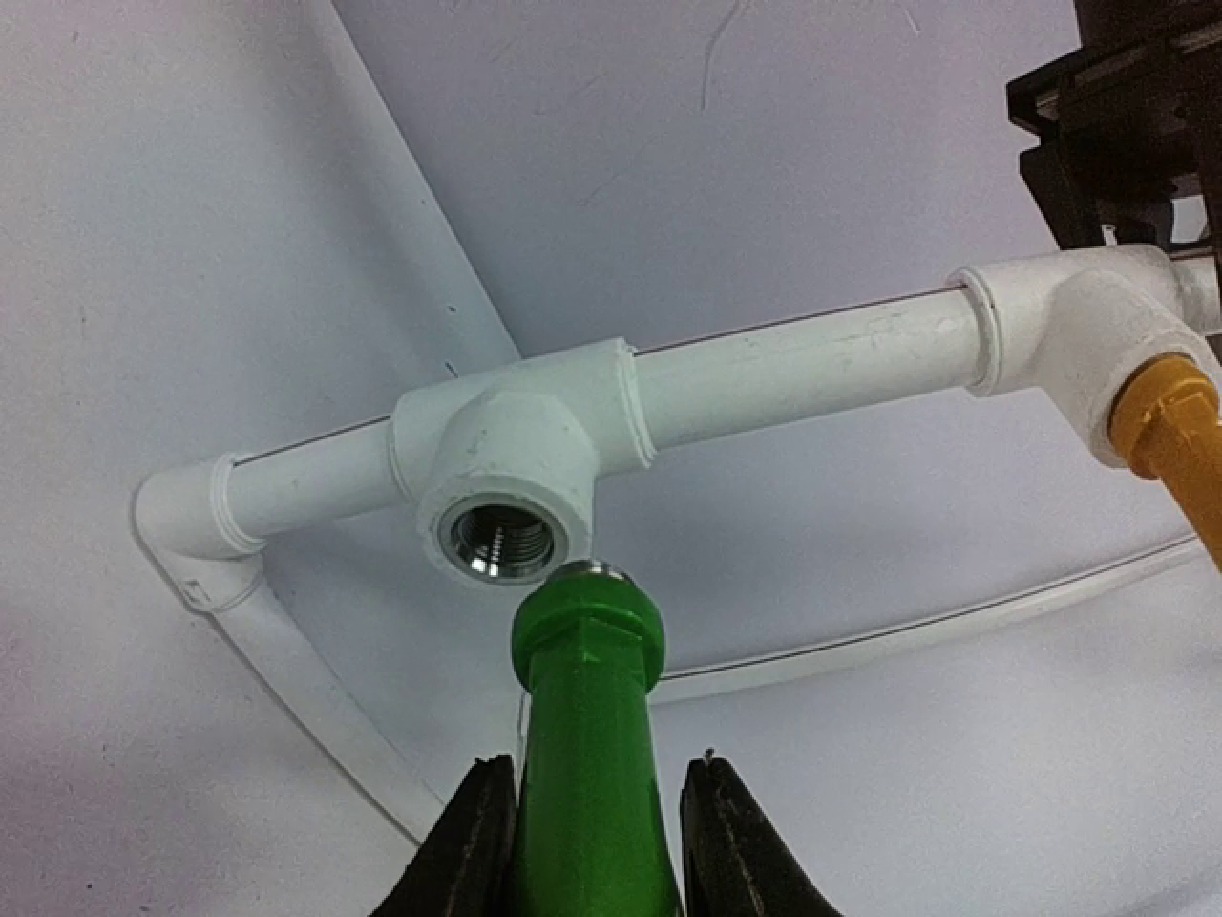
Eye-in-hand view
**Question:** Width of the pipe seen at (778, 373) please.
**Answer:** 2.3 centimetres

